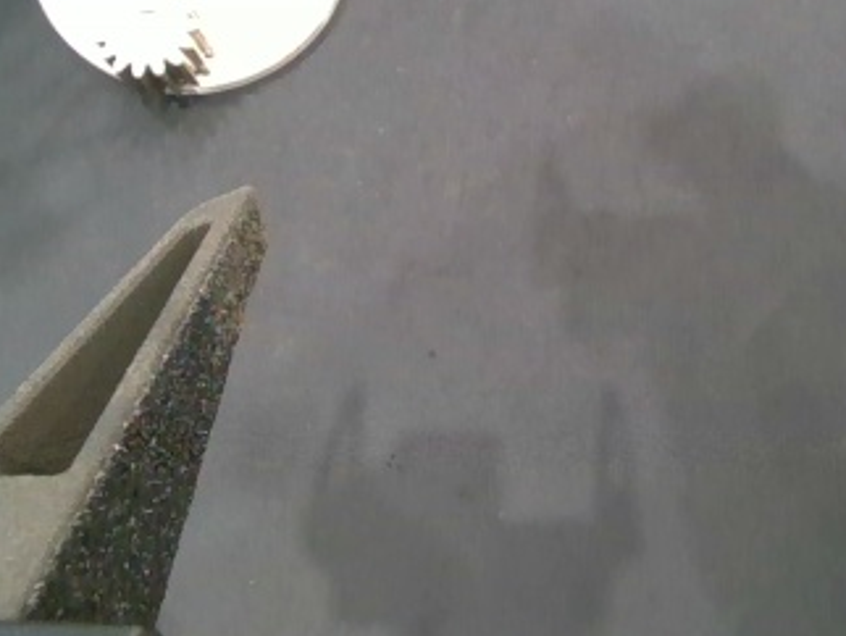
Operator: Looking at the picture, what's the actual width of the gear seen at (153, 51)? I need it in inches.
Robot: 1.5
